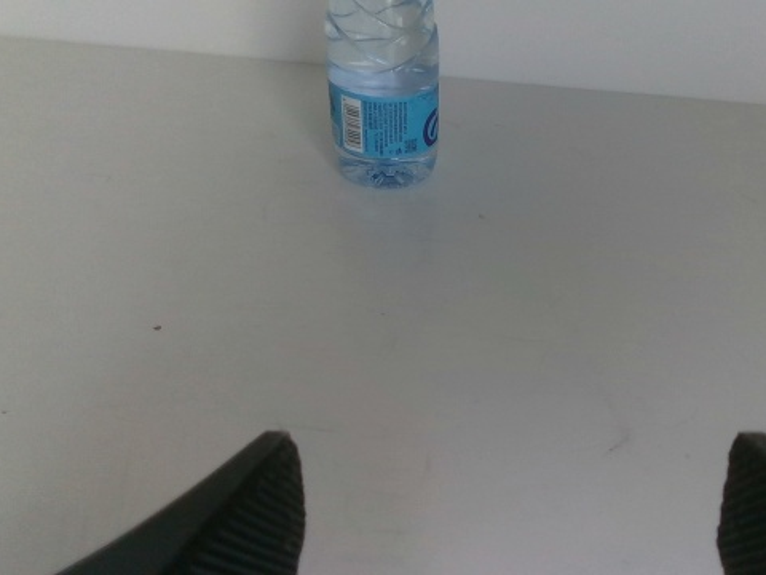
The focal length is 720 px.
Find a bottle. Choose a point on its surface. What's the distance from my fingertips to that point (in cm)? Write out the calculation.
Where the fingertips would meet: at (512, 485), depth ≈ 11.9 cm
Bottle: at (380, 31), depth ≈ 40.5 cm
Ahead = object depth - fingertip depth = 40.5 - 11.9 = 28.6 cm
Right of the fingertips ≈ -5.6 cm
Down from the fingertips ≈ -17.7 cm
Distance = sqrt(ahead^2 + right^2 + down^2) = sqrt(28.6^2 + (-5.6)^2 + (-17.7)^2) = 34.1 cm
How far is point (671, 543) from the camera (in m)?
0.261
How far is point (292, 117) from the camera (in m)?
0.546
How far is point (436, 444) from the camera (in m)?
0.292
